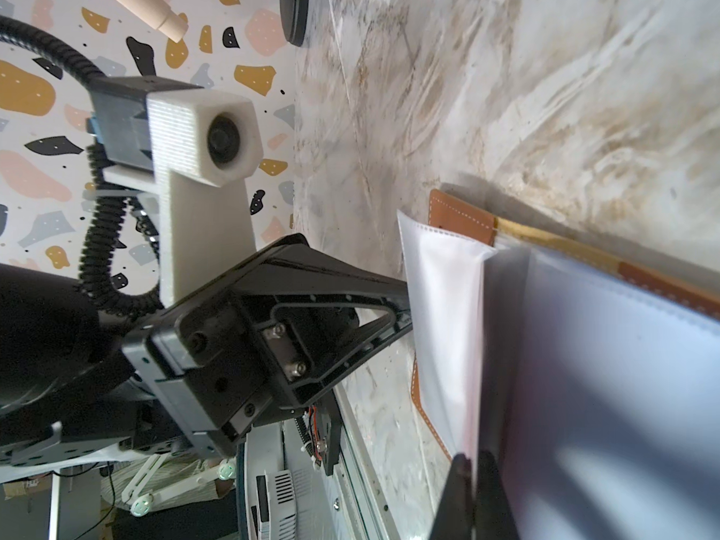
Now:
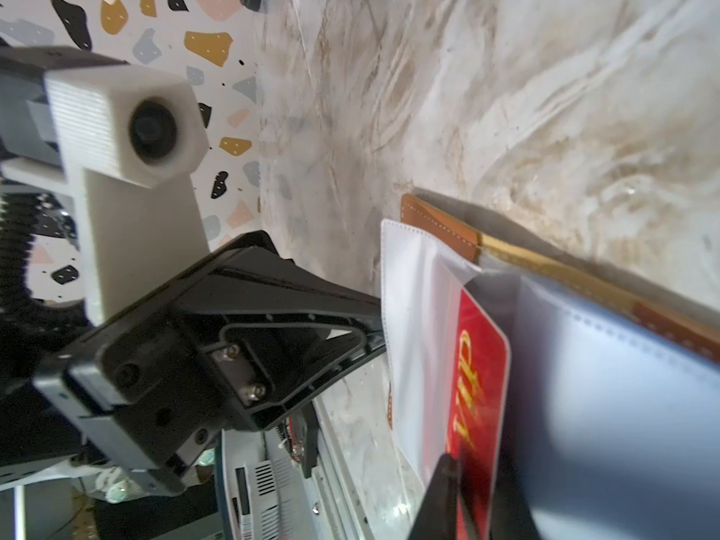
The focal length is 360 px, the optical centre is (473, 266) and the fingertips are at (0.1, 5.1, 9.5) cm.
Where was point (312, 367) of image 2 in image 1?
[345, 349]
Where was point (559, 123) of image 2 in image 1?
[561, 115]
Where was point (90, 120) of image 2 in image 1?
[179, 130]
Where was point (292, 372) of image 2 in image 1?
[328, 354]
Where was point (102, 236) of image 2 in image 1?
[178, 228]
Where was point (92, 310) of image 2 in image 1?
[165, 293]
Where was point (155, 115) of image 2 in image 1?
[224, 128]
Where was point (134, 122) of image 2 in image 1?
[210, 133]
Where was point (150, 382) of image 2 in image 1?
[214, 351]
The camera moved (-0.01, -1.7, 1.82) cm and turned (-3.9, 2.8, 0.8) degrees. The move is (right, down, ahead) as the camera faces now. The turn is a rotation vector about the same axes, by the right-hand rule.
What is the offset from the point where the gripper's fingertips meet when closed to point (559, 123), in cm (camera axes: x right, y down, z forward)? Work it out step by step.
Same point in image 1: (561, 115)
Lens distortion: small
Without the rotation = (561, 115) rotated by (3.9, -2.8, -0.8) degrees = (543, 86)
Shift in y = 86 - 123 = -37 px
Pixels from centre = 86 - 266 = -180 px
Depth = (focal length × move down - pixels from centre × move ahead) / shift = (360 × (-1.7) - (-180) × 1.82) / (-37) = (-612 - (-327.6)) / (-37) = -284.4 / (-37) = 7.7 cm
Right of the camera ≈ 1.8 cm
Down from the camera ≈ -2.8 cm
From the fingertips = (right, down, depth) - fingertips = (1.8, -2.8, 7.7) - (0.1, 5.1, 9.5) = (1.7, -7.9, -1.8) cm
Between the fingers? no
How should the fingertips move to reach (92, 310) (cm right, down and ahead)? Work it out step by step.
Same point in image 1: (165, 293)
Lens distortion: small
Without the rotation = (165, 293) rotated by (3.9, -2.8, -0.8) degrees = (135, 274)
Shift in x = 135 - 92 = 43 px
Pixels from centre = 135 - 473 = -338 px
Depth = (focal length × move right - pixels from centre × move ahead) / shift = (360 × (-0.01) - (-338) × 1.82) / 43 = (-3.6 - (-615.16)) / 43 = 611.56 / 43 = 14.2 cm
Right of the camera = (x - centre x) × depth / focal length = (92 - 473) × 14.2 / 360 = -15.0 cm
Down from the camera = (y - centre y) × depth / focal length = (310 - 266) × 14.2 / 360 = 1.7 cm
From the fingertips = (right, down, depth) - fingertips = (-15.0, 1.7, 14.2) - (0.1, 5.1, 9.5) = (-15.1, -3.4, 4.7) cm
Between the fingers? no
